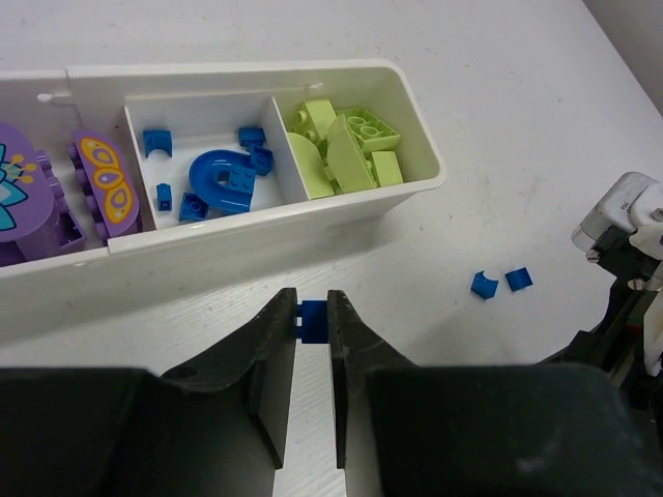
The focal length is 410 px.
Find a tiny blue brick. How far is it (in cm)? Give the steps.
Position in the image: (194, 209)
Edge pixels: (180, 207), (207, 207)
Apparent span = 207 − 180 = 27 px
Actual span ≈ 1.6 cm
Distance = focal length × actual span / apparent span = 410 × 1.6 / 27 = 24.3 cm
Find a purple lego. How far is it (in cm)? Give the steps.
Position in the image: (102, 175)
Edge pixels: (83, 190), (127, 173)
Apparent span = √((127 − 83)² + (190 − 173)²) = 47 px
Actual span ≈ 2.5 cm
Distance = focal length × actual span / apparent span = 410 × 2.5 / 47 = 21.8 cm
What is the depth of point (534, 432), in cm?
3.1
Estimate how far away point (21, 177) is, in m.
0.176
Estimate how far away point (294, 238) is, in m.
0.276
